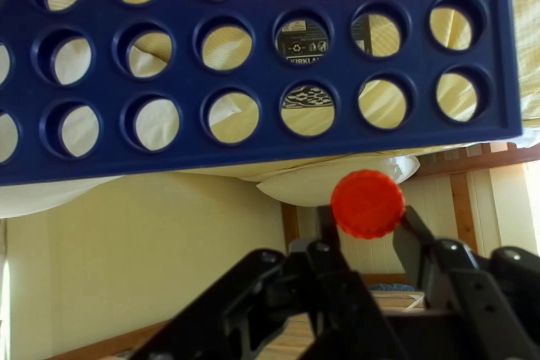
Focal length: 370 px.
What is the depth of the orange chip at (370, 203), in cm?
15.9
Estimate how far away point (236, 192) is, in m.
1.886
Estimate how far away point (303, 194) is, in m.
1.619
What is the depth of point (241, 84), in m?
0.165
